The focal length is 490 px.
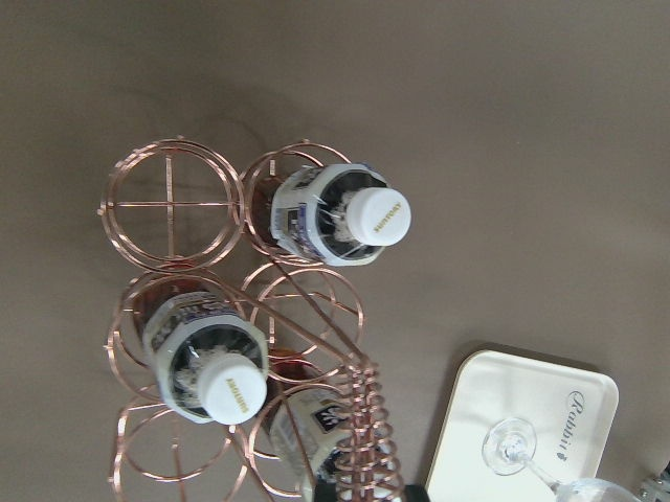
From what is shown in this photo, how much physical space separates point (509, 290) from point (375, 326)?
6.30 inches

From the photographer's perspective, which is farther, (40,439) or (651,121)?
(651,121)

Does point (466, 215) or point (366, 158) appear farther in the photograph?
point (466, 215)

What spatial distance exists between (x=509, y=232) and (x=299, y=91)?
0.27 metres

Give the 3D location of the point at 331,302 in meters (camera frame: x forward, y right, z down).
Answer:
(0.483, -0.004, 0.049)

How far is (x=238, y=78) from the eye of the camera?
43.8 cm

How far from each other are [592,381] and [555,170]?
0.843ft

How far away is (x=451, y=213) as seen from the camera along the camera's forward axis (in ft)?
1.68

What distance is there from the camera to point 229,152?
1.460 feet

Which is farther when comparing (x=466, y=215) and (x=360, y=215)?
(x=466, y=215)

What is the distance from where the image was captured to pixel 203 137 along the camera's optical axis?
1.434ft

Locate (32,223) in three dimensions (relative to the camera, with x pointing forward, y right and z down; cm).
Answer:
(41.1, -25.6, -2.6)

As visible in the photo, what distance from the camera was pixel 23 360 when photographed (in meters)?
0.42

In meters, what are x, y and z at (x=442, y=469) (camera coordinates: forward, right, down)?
(0.548, 0.120, 0.242)

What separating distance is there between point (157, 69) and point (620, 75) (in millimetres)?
489

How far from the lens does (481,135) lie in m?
0.51

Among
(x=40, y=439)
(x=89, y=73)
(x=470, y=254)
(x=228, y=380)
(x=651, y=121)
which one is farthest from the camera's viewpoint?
(x=651, y=121)

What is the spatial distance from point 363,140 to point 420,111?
66 mm

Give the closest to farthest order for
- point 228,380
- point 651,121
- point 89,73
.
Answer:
point 228,380, point 89,73, point 651,121

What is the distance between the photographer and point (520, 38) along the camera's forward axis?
505 millimetres

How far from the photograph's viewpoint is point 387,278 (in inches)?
19.78

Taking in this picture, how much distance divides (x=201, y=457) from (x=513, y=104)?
1.575 ft

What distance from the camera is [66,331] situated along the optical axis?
16.88 inches
